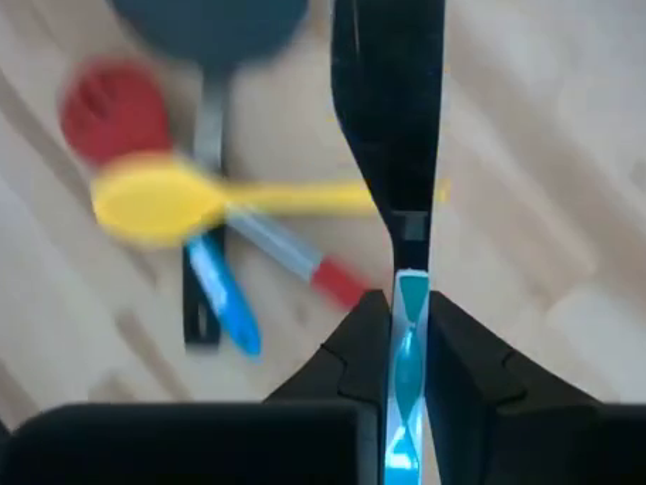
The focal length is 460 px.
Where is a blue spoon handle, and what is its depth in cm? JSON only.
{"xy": [235, 315], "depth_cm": 25.7}
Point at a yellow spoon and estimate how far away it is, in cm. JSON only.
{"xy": [159, 202], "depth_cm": 25.1}
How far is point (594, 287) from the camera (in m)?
0.290
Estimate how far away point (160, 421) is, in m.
0.035
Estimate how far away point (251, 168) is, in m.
0.301
